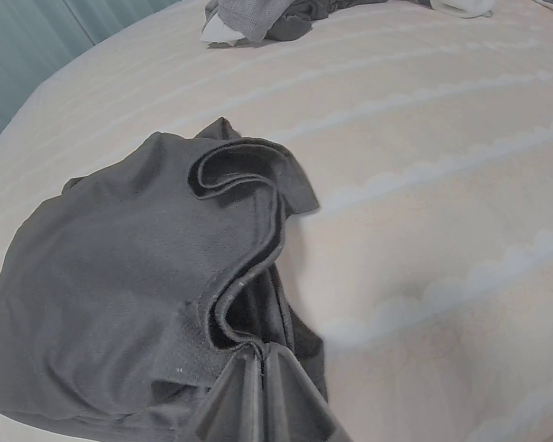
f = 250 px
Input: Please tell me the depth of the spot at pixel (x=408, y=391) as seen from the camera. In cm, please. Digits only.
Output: 9.4
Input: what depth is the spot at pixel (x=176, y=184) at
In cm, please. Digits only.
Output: 16.0
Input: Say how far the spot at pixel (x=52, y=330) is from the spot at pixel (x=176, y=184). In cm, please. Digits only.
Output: 13.9
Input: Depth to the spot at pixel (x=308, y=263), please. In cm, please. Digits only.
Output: 13.7
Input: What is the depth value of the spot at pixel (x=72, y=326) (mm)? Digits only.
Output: 123
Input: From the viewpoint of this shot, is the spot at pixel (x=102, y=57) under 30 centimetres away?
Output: no
